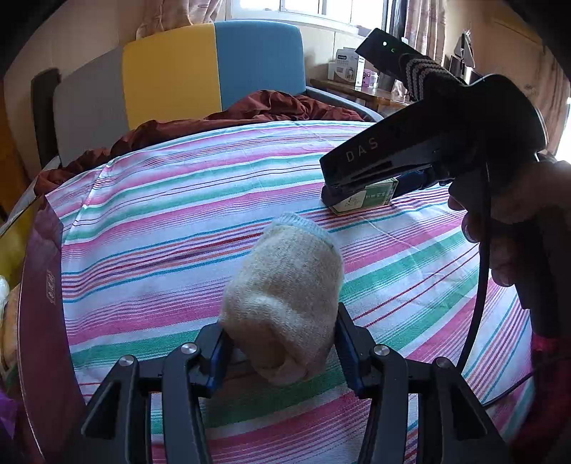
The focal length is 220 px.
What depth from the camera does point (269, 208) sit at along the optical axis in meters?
0.187

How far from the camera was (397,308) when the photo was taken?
127 mm

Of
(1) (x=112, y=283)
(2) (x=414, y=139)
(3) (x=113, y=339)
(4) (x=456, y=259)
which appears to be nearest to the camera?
(2) (x=414, y=139)

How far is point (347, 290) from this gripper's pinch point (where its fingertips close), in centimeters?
4.2

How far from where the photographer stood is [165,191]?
20.1 cm

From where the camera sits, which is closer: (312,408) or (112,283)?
(312,408)

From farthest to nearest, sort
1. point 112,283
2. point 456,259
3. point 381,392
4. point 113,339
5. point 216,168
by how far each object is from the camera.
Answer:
1. point 216,168
2. point 456,259
3. point 112,283
4. point 113,339
5. point 381,392

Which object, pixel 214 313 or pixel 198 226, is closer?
pixel 214 313

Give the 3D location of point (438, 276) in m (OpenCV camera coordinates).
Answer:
(0.126, 0.022, 0.145)

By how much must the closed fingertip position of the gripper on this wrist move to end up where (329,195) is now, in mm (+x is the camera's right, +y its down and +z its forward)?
(39, -80, 48)

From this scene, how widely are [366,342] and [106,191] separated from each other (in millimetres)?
318

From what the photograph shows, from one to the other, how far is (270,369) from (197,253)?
0.319 feet

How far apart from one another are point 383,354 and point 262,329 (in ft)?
0.161

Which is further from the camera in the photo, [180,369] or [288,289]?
[288,289]

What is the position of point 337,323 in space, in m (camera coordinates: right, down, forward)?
(0.025, 0.035, 0.096)

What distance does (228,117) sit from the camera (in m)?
0.443

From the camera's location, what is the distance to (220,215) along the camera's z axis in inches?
7.00

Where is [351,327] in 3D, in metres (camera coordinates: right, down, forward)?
(0.030, 0.035, 0.090)

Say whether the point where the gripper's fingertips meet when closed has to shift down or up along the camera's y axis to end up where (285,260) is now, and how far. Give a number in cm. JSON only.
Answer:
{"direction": "up", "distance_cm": 3.0}

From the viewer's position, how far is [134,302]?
118mm

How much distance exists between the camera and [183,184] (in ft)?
0.689

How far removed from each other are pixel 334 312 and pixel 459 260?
0.157 metres

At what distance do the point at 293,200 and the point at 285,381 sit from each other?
0.502ft

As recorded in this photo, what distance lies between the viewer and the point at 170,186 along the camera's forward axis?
0.208 meters

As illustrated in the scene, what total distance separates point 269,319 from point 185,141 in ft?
1.075

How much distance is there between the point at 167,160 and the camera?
0.251 metres

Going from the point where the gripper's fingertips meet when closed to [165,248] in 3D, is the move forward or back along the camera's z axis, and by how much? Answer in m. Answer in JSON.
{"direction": "forward", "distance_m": 0.020}
